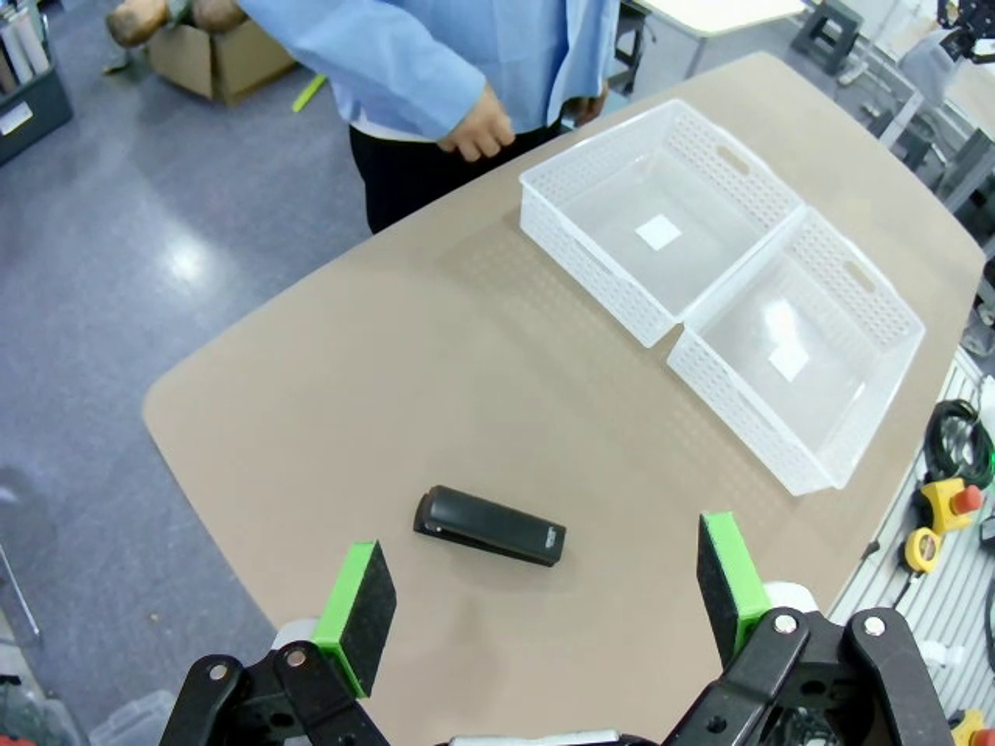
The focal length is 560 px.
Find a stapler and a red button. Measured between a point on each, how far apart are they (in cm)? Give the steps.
Stapler: pixel (490, 526), depth ≈ 41.3 cm
Red button: pixel (946, 501), depth ≈ 62.4 cm
Difference in the image plane ≈ 65.8 cm
Depth difference = 62.4 - 41.3 = 21.1 cm
Distance = √(difference in the image plane² + depth difference²) = √(65.8² + 21.1²) = 69.1 cm
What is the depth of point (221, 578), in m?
1.195
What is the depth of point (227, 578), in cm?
119.9
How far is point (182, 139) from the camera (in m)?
1.790
